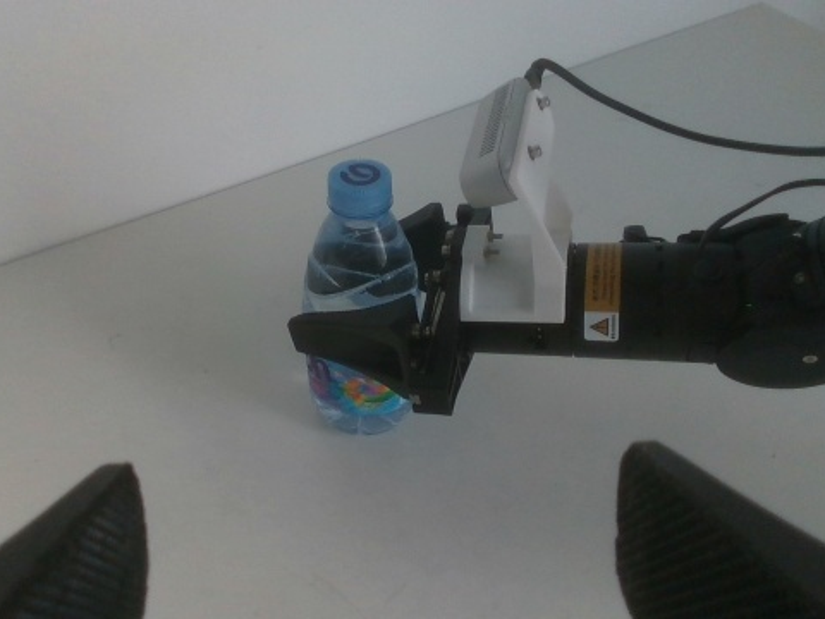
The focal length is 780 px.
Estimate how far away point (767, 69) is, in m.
0.704
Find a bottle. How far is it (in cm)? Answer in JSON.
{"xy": [361, 272], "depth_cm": 37.3}
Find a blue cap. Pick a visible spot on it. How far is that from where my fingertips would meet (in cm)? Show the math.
Where the fingertips would meet: pixel (389, 512), depth ≈ 11.9 cm
Blue cap: pixel (358, 179), depth ≈ 35.5 cm
Ahead = object depth - fingertip depth = 35.5 - 11.9 = 23.6 cm
Right of the fingertips ≈ -0.6 cm
Down from the fingertips ≈ -9.0 cm
Straight-line distance = √(ahead² + right² + down²) = √(23.6² + (-0.6)² + (-9.0)²) = 25.3 cm
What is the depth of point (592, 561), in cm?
40.1
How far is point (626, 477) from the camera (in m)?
0.115
